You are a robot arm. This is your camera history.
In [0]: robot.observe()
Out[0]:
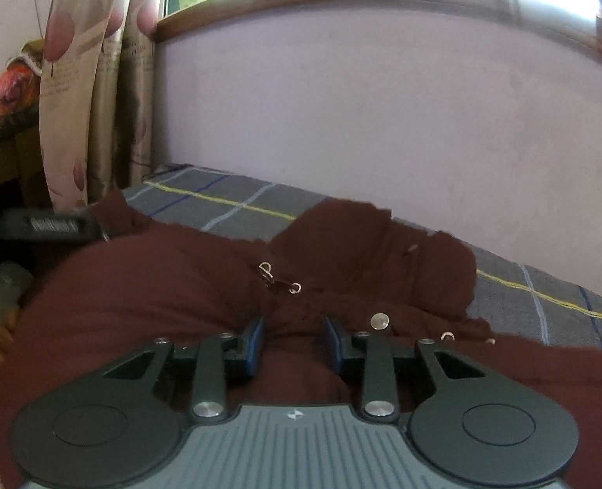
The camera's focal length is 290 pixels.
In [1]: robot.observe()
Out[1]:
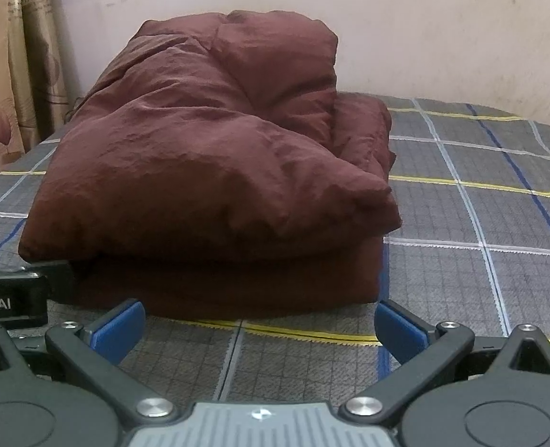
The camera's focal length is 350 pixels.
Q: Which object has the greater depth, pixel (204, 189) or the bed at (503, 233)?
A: bed at (503, 233)
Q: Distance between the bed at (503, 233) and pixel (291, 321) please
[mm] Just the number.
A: 230
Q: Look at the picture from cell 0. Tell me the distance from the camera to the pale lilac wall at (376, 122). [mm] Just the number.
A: 414
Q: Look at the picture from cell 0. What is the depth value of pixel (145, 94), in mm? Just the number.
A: 546
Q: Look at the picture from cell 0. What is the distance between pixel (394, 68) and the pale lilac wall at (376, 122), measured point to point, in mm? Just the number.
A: 93
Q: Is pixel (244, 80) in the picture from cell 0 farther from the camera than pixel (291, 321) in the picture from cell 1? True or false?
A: true
